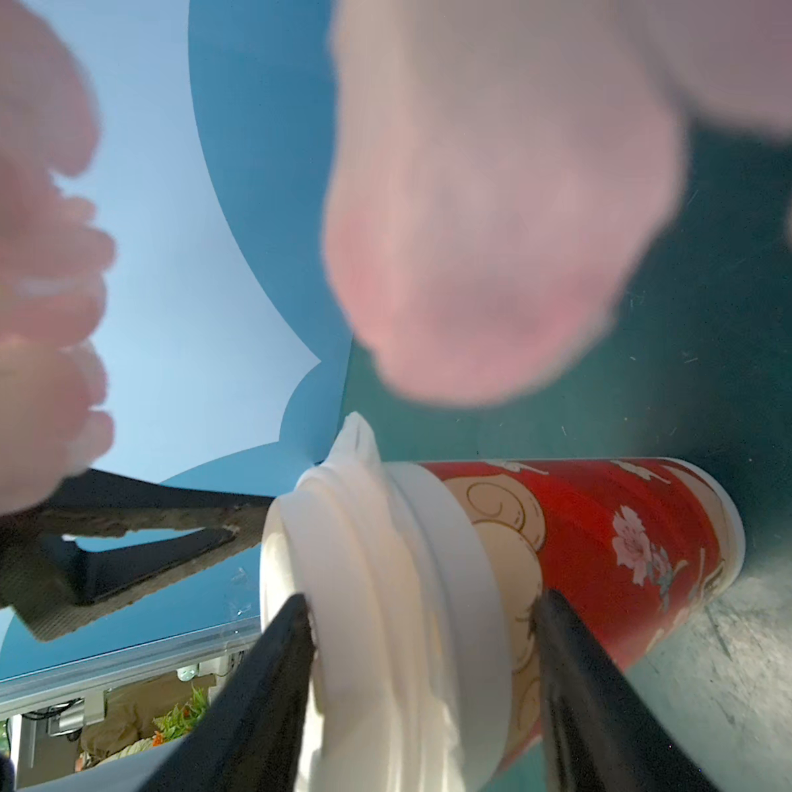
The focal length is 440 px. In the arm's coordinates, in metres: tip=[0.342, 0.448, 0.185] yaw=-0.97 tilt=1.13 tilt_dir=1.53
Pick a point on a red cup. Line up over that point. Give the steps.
Red cup: at (618, 532)
Going straight down, the gripper lands at: (672, 569)
Error right in the image ≈ 0.004 m
Error up in the image ≈ 0.014 m
Image right, in the arm's axes = (cos(yaw), sin(yaw)) = (cos(-0.97), sin(-0.97)) = (0.565, -0.825)
Image up, in the arm's axes = (-sin(yaw), cos(yaw)) = (0.825, 0.565)
Move = error right × image right + error up × image up = 0.004 × (0.565, -0.825) + 0.014 × (0.825, 0.565) = (0.014, 0.005) m
Goal = tip + move = (0.342, 0.448) + (0.014, 0.005) = (0.356, 0.453) m
Distance to move = √(0.014² + 0.005²) = 0.015 m
Lined up before the move (within 0.02 m)? 0.015 < 0.02, so yes
